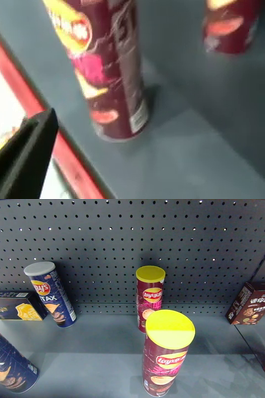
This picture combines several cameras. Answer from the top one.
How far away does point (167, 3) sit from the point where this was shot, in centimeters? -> 49.8 cm.
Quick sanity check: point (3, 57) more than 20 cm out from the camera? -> Yes.
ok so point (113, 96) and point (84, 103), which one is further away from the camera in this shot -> Point (84, 103).
